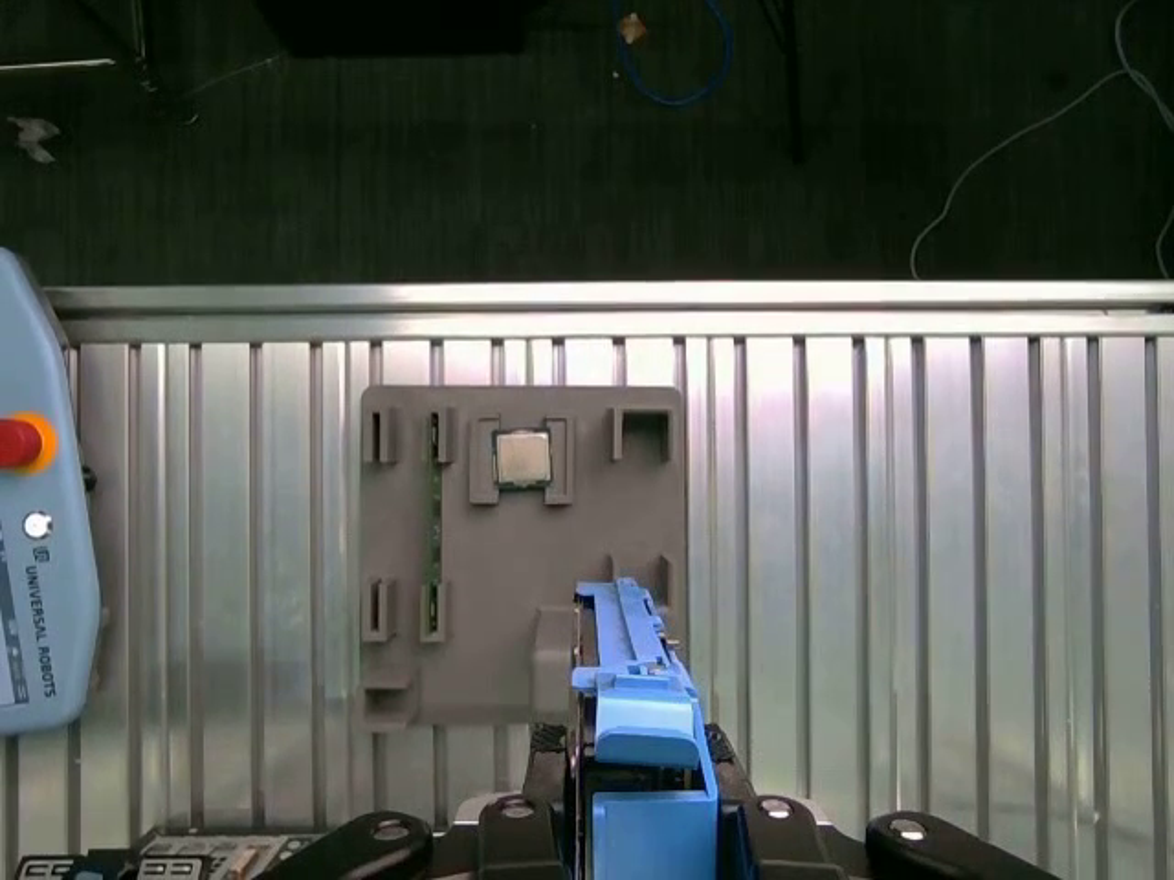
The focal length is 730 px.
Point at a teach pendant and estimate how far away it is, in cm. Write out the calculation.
Pixel: (37, 552)
Endpoints: (50, 308), (50, 728)
Size in pixels = 728 - 308 = 420 px
Actual size ≈ 25.5 cm
Depth = focal length · actual size / size in pixels = 730 · 25.5 / 420 = 44.3 cm
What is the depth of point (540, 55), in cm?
129.6
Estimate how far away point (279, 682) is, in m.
0.47
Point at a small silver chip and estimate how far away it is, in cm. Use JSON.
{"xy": [527, 461], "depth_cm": 45.4}
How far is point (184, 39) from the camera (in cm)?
128.5
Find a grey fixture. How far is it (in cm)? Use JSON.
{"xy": [523, 607], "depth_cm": 46.5}
